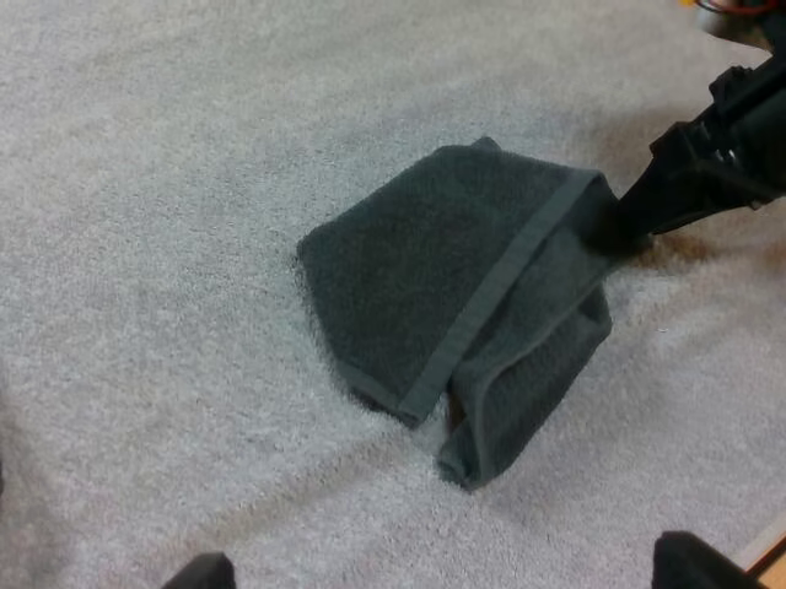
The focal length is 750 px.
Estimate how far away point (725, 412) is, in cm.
41.9
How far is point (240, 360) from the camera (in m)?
0.377
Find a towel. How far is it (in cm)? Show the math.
Pixel: (457, 281)
Opposite edges: (377, 191), (577, 374)
Size in the image = sqrt((577 - 377)^2 + (374 - 191)^2) = 271 px
Real size: about 15.1 cm
Distance = focal length * real size / size in the image = 750 * 15.1 / 271 = 41.8 cm
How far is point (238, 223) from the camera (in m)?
0.421
